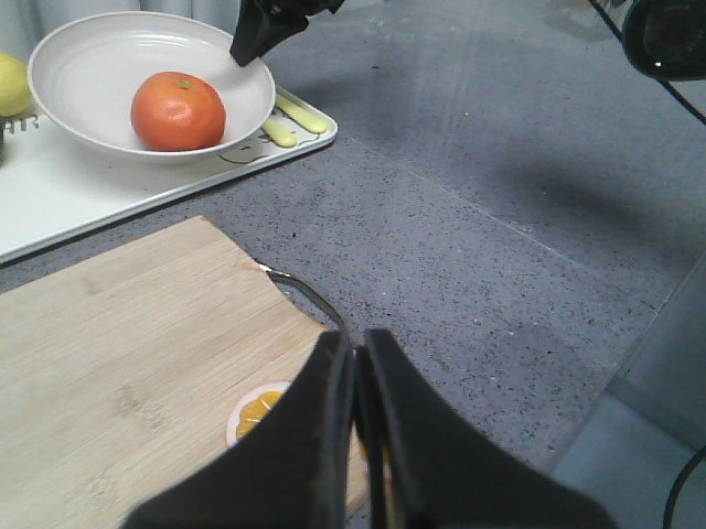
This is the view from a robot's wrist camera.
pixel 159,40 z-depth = 54 cm
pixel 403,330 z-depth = 37 cm
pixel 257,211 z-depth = 46 cm
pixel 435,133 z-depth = 60 cm
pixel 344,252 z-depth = 43 cm
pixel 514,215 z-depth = 49 cm
